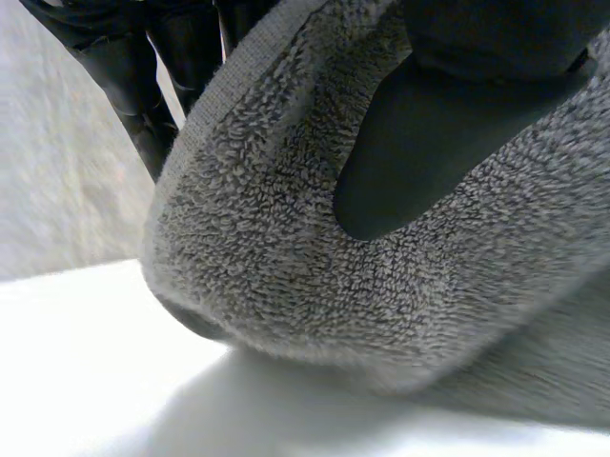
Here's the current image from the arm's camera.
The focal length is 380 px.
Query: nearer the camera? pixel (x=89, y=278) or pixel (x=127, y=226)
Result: pixel (x=89, y=278)
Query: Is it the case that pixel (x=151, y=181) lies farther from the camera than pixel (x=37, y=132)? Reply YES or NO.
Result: YES
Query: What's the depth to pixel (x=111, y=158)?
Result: about 560 millimeters
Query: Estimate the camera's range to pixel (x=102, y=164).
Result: about 553 millimeters
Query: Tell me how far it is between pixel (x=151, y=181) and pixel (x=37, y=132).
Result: about 158 millimeters
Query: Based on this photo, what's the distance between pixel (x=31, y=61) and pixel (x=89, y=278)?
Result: about 299 millimeters
